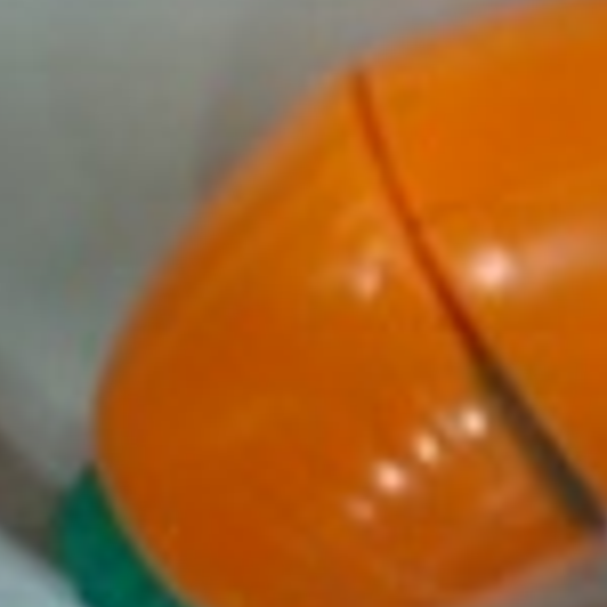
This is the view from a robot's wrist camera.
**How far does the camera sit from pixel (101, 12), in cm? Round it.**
10 centimetres

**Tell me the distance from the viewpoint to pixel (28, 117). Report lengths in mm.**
100 millimetres

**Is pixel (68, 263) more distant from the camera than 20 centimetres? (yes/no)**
No

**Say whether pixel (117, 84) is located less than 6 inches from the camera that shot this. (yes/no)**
Yes

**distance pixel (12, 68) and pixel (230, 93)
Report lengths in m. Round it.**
0.02 metres

